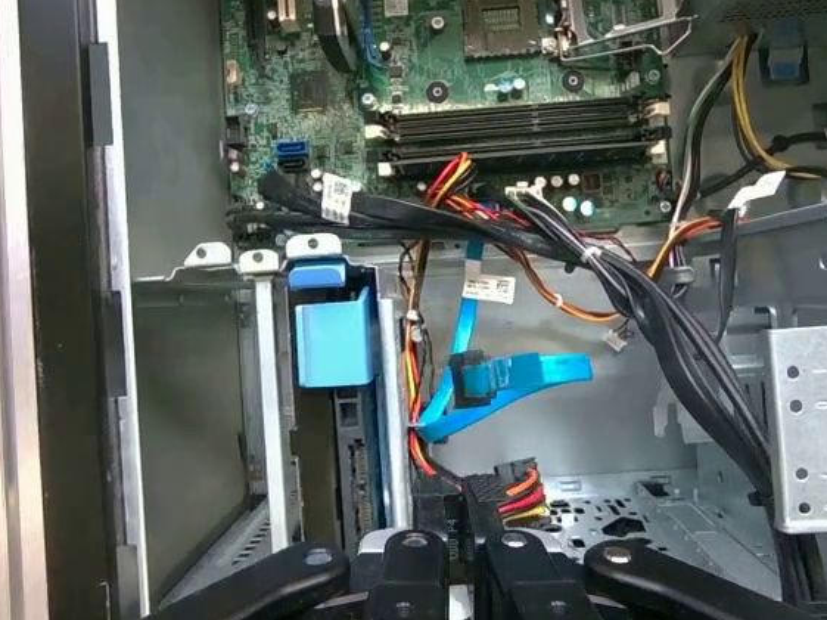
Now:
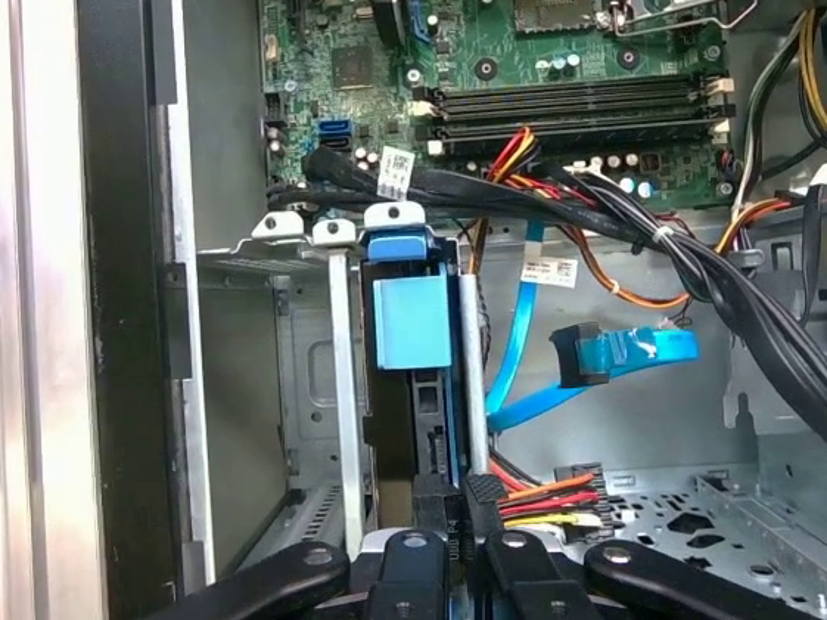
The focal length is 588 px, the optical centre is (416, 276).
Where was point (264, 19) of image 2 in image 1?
[226, 45]
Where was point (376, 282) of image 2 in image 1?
[298, 307]
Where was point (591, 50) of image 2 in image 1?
[538, 74]
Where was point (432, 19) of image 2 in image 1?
[384, 46]
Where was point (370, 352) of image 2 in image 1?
[294, 370]
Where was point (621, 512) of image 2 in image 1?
[562, 516]
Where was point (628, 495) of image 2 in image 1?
[573, 499]
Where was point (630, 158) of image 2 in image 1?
[572, 178]
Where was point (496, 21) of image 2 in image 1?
[447, 46]
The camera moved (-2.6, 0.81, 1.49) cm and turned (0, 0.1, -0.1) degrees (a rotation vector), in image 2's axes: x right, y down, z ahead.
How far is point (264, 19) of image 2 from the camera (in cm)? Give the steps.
In image 1: (226, 45)
Lens distortion: small
With the camera's turn undone = (226, 45) rotated by (0, -0.1, 0.1) degrees = (225, 45)
Shift in x = 225 - 264 = -39 px
Pixels from centre = 225 - 416 = -191 px
Depth = (focal length * move right - pixels from centre * move ahead) / shift = (588 * (-2.6) - (-191) * 1.49) / (-39) = (-1528.8 - (-284.59)) / (-39) = -1244.21 / (-39) = 31.9 cm
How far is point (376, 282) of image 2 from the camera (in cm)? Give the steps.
In image 1: (298, 307)
Lens distortion: small
With the camera's turn undone = (298, 307) rotated by (0, -0.1, 0.1) degrees = (297, 307)
Shift in x = 297 - 376 = -79 px
Pixels from centre = 297 - 416 = -119 px
Depth = (focal length * move right - pixels from centre * move ahead) / shift = (588 * (-2.6) - (-119) * 1.49) / (-79) = (-1528.8 - (-177.31)) / (-79) = -1351.49 / (-79) = 17.1 cm
